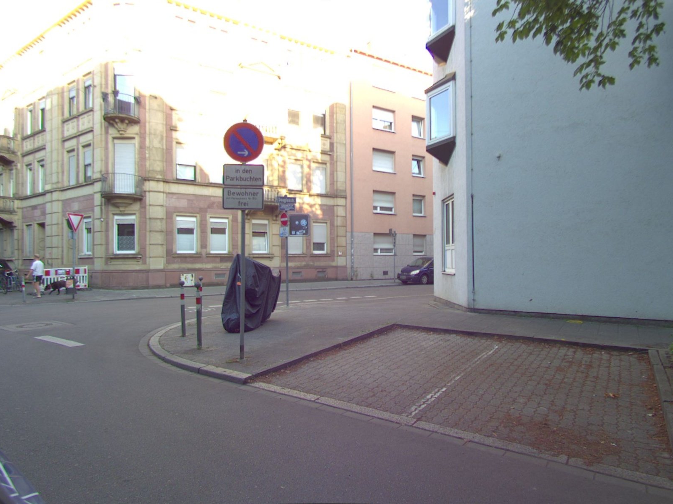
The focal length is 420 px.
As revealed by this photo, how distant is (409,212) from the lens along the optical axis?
1145 inches

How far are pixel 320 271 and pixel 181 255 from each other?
807cm

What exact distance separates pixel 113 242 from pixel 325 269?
1142cm

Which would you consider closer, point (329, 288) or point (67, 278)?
point (67, 278)

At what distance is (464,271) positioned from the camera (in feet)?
34.1

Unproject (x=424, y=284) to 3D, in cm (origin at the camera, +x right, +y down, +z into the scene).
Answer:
(511, 187, 2453)

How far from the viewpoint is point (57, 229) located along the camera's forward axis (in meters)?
22.2

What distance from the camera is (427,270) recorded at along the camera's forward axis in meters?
24.8

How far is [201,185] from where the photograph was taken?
2117 centimetres

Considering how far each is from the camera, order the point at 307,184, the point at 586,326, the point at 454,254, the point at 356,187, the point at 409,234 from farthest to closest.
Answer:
the point at 409,234 → the point at 356,187 → the point at 307,184 → the point at 454,254 → the point at 586,326

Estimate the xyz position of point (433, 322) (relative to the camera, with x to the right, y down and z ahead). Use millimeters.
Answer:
(2012, 1419, 8717)

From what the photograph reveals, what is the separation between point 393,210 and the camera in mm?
28514

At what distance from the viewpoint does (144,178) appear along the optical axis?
1964cm

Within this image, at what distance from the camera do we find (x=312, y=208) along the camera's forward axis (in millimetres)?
24910

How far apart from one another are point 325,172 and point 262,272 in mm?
17533

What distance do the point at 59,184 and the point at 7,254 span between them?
26.1 ft

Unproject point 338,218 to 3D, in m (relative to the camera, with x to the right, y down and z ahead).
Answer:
(0.13, -2.02, 25.72)

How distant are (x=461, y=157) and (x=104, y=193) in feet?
54.8

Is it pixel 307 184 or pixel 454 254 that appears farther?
pixel 307 184

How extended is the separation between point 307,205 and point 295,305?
36.2 ft

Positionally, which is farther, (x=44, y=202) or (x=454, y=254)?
(x=44, y=202)

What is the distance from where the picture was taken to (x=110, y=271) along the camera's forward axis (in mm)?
19337

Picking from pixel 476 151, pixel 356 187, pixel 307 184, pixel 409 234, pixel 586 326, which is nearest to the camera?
pixel 586 326
